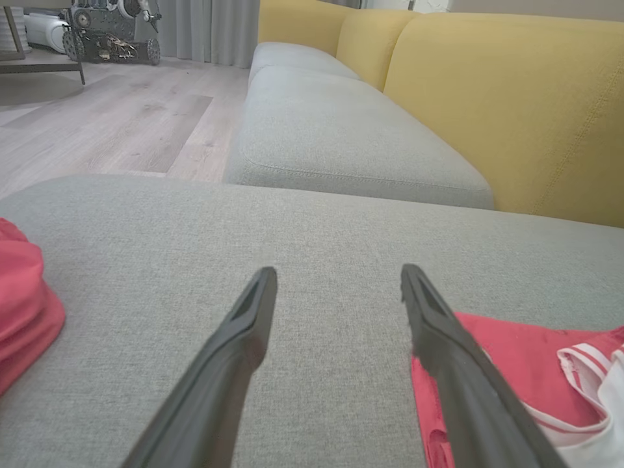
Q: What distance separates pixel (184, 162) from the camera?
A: roughly 1.323 meters
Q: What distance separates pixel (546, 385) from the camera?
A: roughly 0.169 meters
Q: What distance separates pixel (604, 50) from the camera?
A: roughly 0.515 meters
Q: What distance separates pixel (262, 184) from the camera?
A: roughly 0.576 meters
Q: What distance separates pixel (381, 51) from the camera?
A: roughly 1.558 meters
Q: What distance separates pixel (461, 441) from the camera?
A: roughly 0.063 meters
